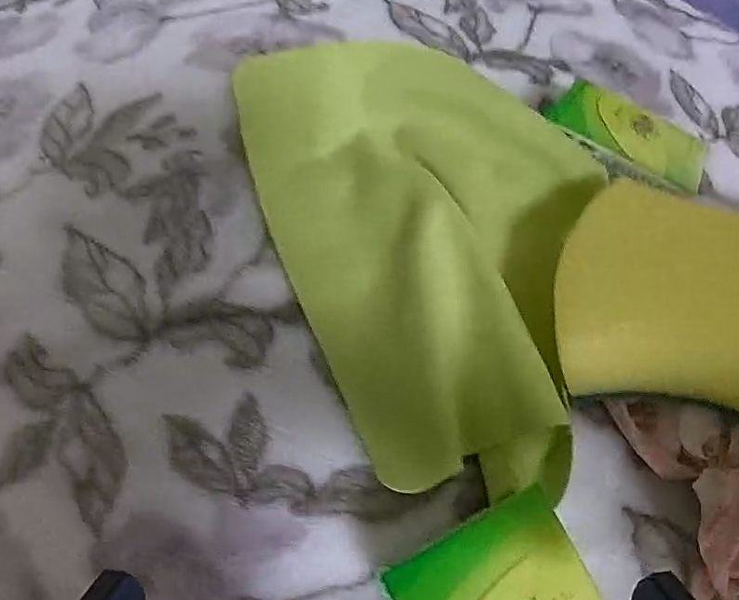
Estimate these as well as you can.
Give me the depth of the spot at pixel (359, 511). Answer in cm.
15.0
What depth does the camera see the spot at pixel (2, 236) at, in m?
0.188
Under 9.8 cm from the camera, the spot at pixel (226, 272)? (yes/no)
no
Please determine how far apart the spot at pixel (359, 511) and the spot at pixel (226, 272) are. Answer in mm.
87
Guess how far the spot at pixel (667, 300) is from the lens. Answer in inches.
5.5
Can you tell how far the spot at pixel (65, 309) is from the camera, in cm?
17.4
